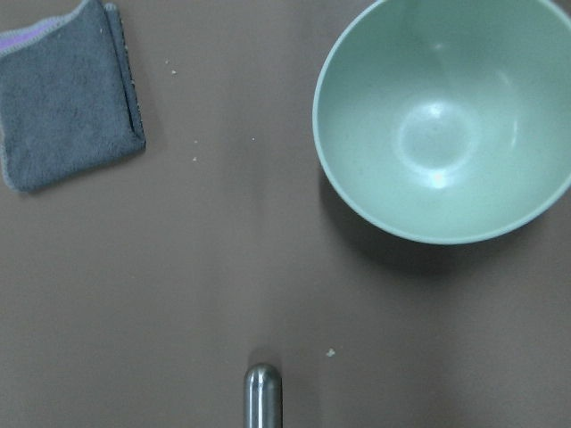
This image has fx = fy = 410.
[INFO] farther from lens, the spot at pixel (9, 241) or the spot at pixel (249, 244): the spot at pixel (9, 241)
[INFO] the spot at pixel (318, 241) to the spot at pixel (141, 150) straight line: 6.0 in
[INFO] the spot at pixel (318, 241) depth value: 10.9 in
